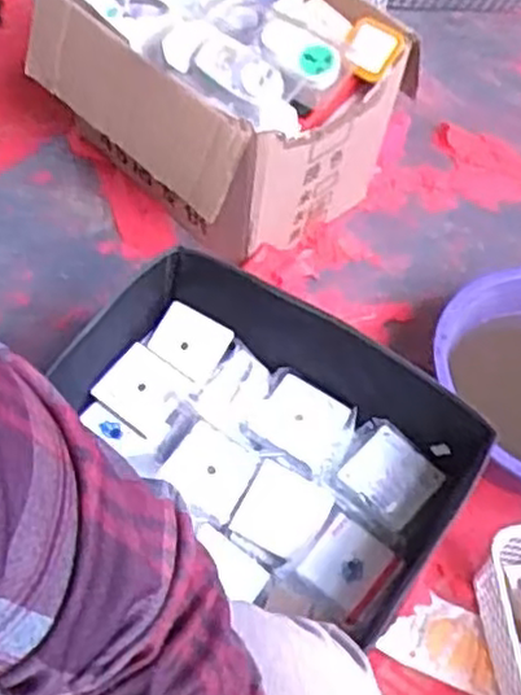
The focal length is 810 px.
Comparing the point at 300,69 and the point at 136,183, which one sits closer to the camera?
the point at 300,69

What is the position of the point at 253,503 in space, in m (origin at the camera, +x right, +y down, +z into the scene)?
(-0.008, 0.168, 0.877)

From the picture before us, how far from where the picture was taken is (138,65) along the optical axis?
0.971 metres

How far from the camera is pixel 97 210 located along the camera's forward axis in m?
1.186

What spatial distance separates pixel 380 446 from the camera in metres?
0.911

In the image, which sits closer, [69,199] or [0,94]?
[69,199]

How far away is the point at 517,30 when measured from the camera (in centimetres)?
156.0

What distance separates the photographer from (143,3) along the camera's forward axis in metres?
1.012

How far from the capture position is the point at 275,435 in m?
0.919

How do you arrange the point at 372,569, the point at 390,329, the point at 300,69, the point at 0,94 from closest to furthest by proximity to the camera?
the point at 372,569, the point at 300,69, the point at 390,329, the point at 0,94

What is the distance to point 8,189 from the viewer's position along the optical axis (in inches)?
48.56

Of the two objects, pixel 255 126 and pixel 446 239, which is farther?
pixel 446 239

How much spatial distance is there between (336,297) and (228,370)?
0.267m

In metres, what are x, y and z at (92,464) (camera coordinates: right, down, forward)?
(-0.060, 0.042, 0.287)

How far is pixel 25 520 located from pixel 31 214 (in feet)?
3.330

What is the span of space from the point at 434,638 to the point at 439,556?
8.7 centimetres

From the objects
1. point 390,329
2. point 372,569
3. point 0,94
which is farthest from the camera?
point 0,94

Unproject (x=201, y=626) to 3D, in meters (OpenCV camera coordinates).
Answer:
(-0.024, 0.112, 0.326)

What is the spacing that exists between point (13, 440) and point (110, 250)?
934 millimetres

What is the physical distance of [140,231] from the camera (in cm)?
116.9

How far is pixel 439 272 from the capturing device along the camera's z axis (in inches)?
47.24

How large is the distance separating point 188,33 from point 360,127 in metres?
0.248

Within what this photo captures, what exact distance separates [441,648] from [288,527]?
20.3cm
